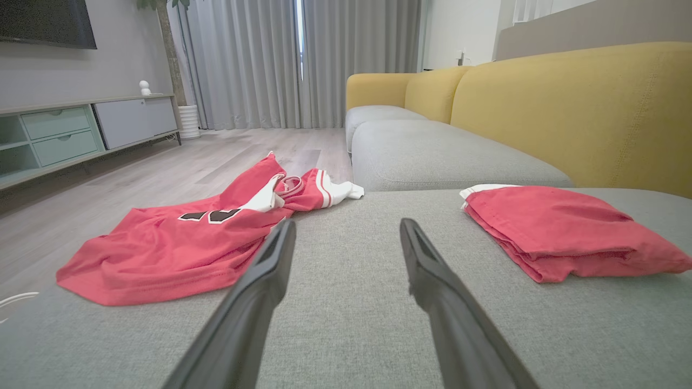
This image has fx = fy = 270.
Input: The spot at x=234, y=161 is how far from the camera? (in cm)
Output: Depth: 209.5 cm.
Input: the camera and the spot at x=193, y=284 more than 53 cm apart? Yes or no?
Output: No.
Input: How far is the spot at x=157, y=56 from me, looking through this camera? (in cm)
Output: Approximately 275.0 cm.
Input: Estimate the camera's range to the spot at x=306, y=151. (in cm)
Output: The depth is 239.7 cm.
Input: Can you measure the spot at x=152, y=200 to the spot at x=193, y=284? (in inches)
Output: ~57.8 in
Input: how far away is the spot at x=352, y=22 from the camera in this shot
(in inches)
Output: About 125.3 in.
